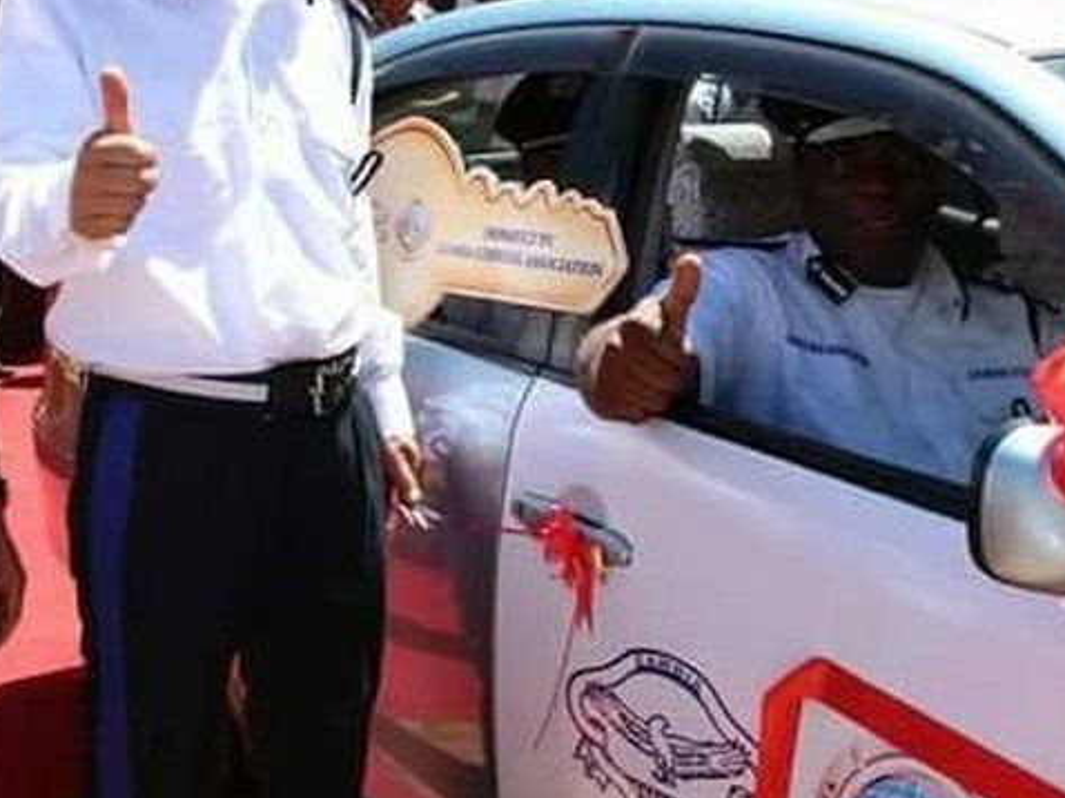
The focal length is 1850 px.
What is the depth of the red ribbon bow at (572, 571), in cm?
220.9
